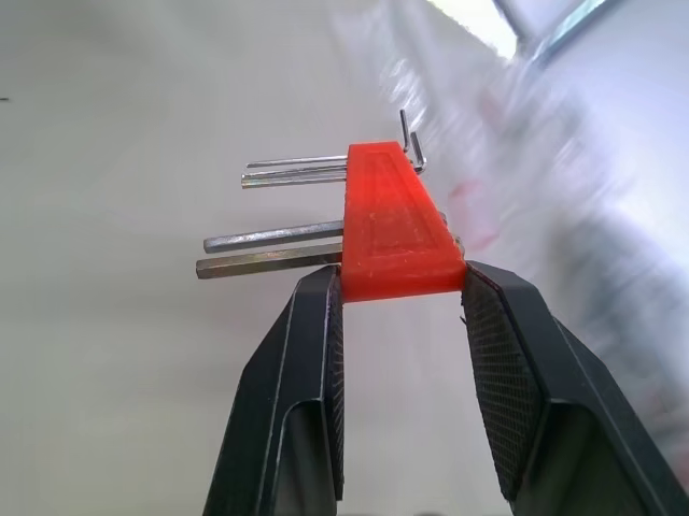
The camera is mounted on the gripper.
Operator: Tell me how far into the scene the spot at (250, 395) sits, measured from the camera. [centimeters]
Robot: 6.2 cm
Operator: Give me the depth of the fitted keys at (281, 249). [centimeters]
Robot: 11.0 cm
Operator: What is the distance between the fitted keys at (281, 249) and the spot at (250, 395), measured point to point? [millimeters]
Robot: 53 mm
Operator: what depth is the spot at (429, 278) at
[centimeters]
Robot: 9.2 cm
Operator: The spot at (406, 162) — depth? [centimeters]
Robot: 13.3 cm
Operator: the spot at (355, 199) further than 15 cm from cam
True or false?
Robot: false
